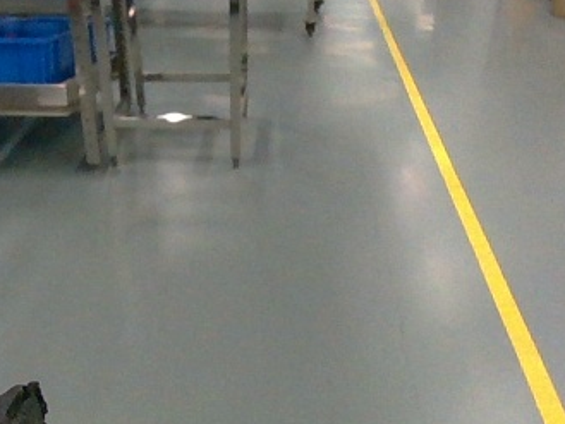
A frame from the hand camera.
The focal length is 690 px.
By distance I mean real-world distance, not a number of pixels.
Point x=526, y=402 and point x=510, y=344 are 0.21 metres apart.
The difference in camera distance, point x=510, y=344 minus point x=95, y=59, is -0.73 metres.
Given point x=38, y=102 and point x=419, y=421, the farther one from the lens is point x=38, y=102.
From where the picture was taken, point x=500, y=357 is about 1.67 metres away.
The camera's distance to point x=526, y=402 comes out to 1.54 metres.
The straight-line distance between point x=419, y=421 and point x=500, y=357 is 0.32 metres.
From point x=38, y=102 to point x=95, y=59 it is 0.27 metres.
